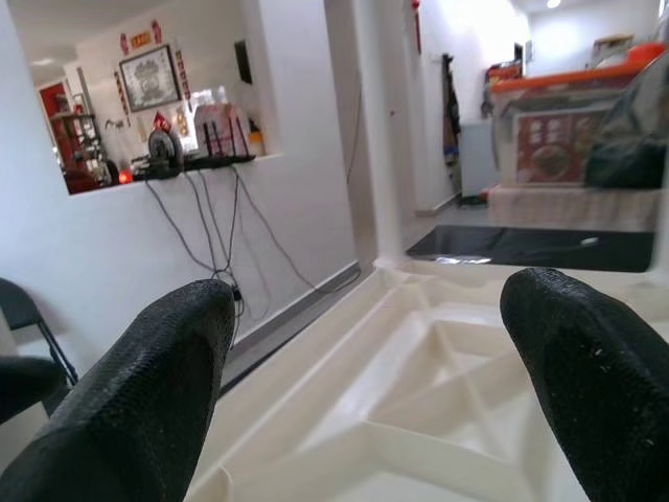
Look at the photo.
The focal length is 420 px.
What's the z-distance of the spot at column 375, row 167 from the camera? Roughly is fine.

53 centimeters

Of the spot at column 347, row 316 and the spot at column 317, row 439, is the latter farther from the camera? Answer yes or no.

no

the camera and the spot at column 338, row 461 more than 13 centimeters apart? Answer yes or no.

yes

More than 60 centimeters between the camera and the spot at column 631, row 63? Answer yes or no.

yes

